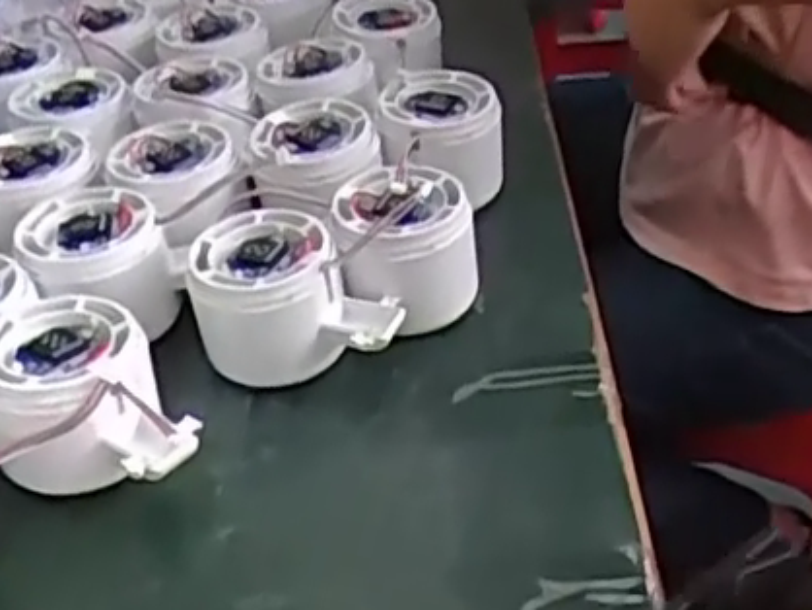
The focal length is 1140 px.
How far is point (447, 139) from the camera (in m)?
0.52
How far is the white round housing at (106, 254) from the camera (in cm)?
47.6
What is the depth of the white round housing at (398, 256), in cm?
48.0
